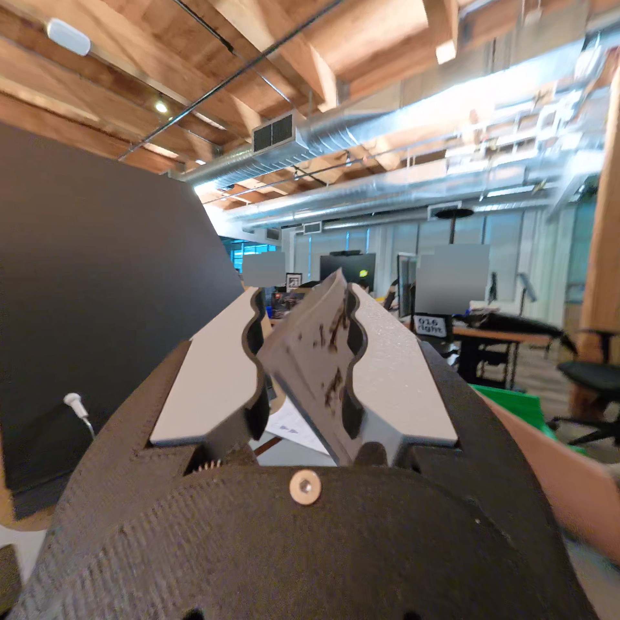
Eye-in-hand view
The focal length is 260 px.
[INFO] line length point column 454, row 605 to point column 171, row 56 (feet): 13.4
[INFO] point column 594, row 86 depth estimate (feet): 8.6
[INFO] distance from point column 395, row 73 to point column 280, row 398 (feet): 12.5
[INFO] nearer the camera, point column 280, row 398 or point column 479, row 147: point column 280, row 398
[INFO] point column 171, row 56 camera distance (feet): 9.0
